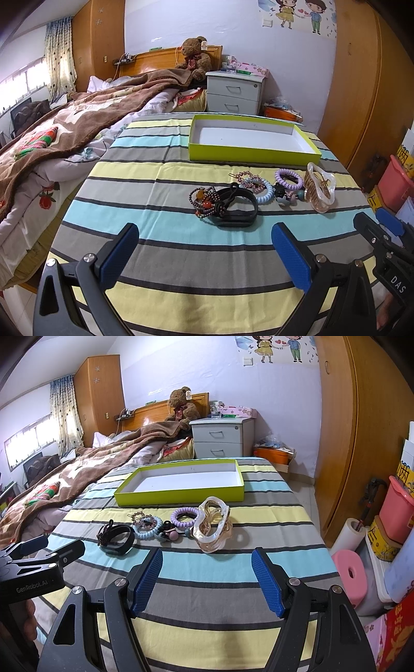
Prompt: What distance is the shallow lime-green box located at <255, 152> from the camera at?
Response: 26.9 cm

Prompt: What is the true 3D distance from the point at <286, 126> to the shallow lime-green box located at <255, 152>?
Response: 20.1 cm

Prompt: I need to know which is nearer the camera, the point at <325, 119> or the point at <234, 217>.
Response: the point at <234, 217>

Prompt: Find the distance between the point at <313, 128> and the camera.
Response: 125.1 cm

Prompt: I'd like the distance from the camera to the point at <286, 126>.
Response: 38.0 cm

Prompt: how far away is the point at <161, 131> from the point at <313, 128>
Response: 151.2 cm

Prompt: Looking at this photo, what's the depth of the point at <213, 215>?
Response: 18.3 cm

